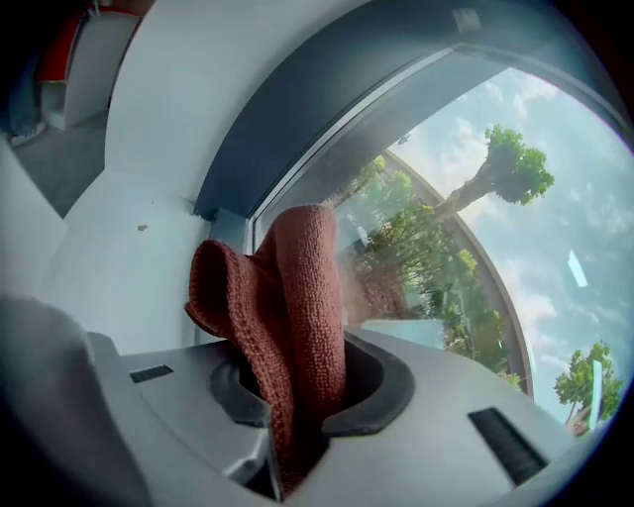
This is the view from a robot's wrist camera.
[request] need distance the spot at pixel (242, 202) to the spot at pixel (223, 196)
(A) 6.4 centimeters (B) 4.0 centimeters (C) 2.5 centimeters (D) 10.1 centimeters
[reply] B
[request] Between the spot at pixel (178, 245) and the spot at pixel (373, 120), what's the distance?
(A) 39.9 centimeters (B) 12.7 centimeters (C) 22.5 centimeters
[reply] A
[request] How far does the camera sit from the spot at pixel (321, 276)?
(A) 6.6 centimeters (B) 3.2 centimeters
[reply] A
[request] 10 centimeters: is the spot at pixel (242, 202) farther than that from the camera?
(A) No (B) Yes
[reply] B
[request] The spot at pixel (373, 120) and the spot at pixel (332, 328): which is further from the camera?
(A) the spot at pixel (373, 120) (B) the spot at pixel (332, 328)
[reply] A
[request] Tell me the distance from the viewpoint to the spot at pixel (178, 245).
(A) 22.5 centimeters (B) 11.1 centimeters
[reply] A
